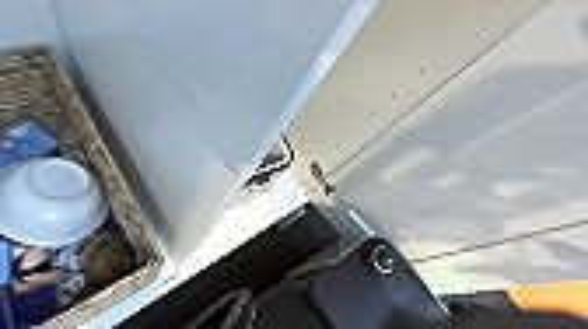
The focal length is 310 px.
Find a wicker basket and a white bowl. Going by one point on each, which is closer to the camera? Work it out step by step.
Wicker basket: pixel (40, 99), depth ≈ 66.0 cm
White bowl: pixel (54, 208), depth ≈ 53.9 cm
Depths: 53.9 < 66.0
Closer to the camera: white bowl
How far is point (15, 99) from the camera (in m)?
0.64
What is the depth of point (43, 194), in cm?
53.7
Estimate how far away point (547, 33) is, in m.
0.38
